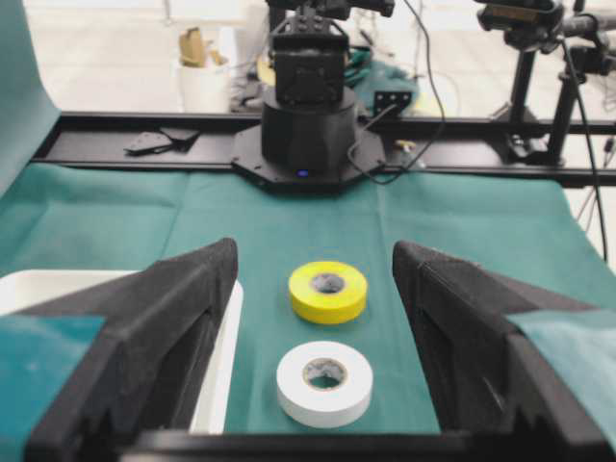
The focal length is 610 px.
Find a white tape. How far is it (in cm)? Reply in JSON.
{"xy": [313, 363], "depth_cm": 49.6}
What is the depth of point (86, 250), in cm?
65.7
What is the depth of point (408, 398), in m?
0.485
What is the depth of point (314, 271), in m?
0.597
